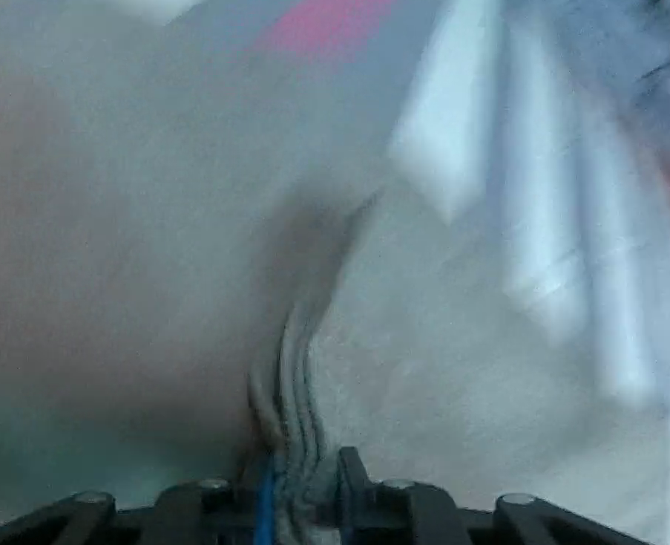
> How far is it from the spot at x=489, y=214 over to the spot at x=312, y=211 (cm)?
about 16.3cm
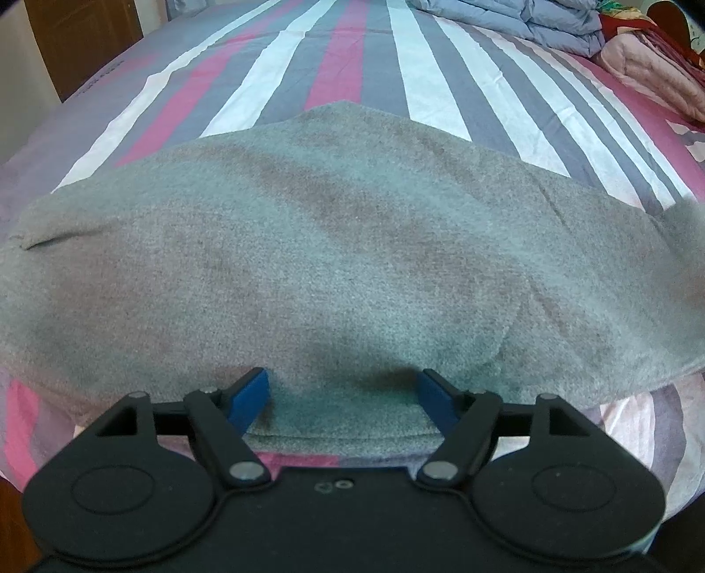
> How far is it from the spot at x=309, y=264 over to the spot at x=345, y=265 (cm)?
about 2.0cm
